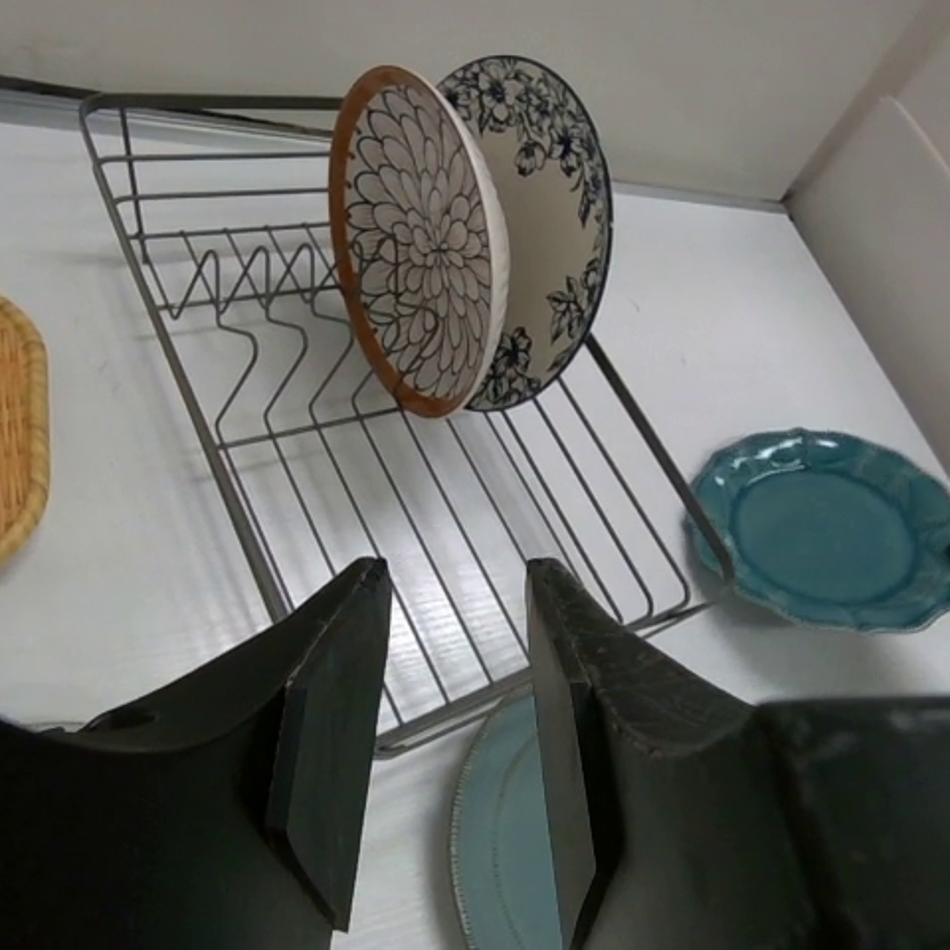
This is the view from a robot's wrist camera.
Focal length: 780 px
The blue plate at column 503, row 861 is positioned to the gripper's right.
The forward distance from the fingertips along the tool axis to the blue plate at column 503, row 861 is two centimetres.
